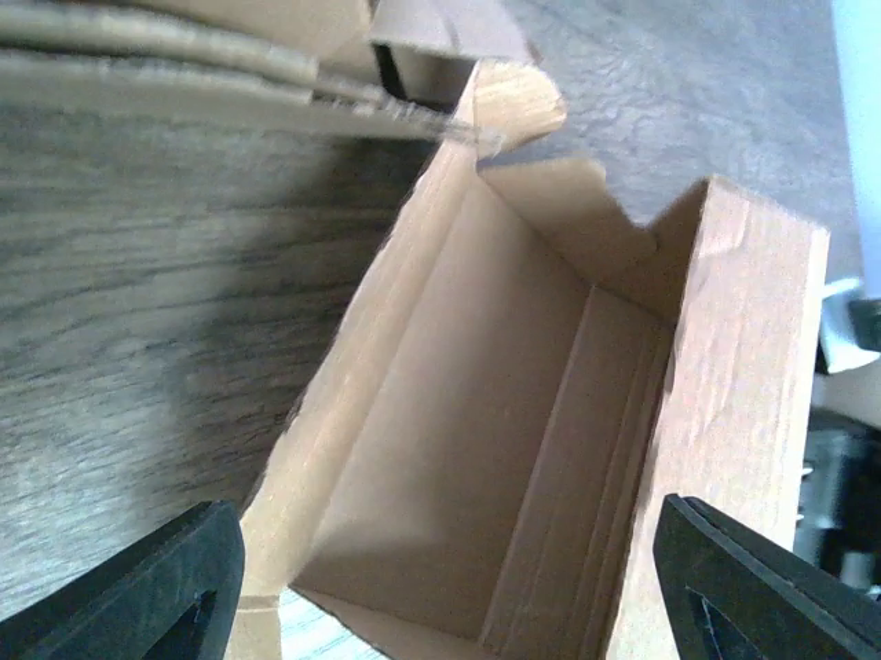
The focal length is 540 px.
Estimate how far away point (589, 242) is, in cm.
23.3
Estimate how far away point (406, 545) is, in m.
0.188
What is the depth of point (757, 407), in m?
0.154
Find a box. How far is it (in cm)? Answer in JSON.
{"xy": [545, 365], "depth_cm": 23.5}
